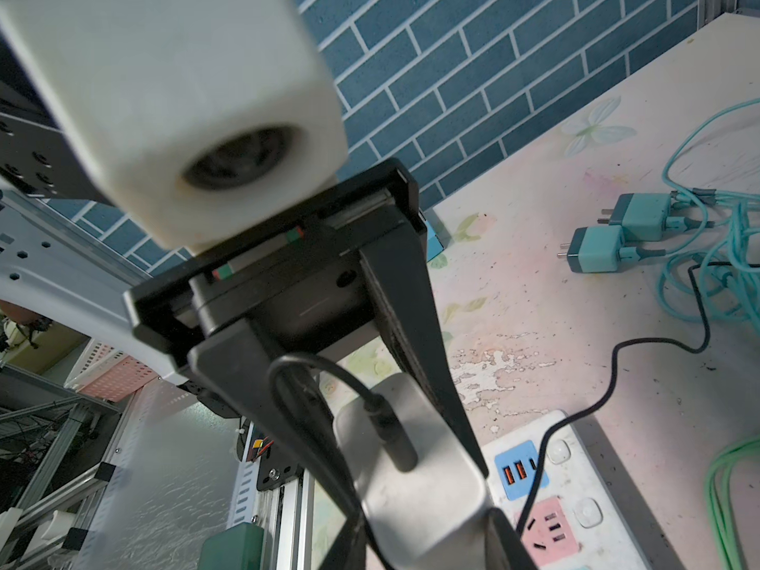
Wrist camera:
If the image were spun half a turn in its own plane, would the white plug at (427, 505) lie to the right or left of the power strip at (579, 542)?
(A) left
(B) right
Answer: B
Would the blue USB block at (517, 462) need a longer hook than the white plug to pull it in to the camera?
(A) yes
(B) no
Answer: A
If I nudge the white plug away from the power strip, which way does it travel in the photo, left or right?
(A) left
(B) right
Answer: A
Is the blue USB block at (517, 462) inside a full-height crop that spans from the image's left edge to the gripper?
(A) yes
(B) no
Answer: B
For an observer way out past the blue USB block at (517, 462) and the white plug, facing the camera, which would be the foreground object, the white plug or the blue USB block at (517, 462)?
(A) the white plug
(B) the blue USB block
Answer: B
Which way should a virtual pan shift the view, left or right, so that the blue USB block at (517, 462) drifts toward the edge?
(A) left
(B) right
Answer: A
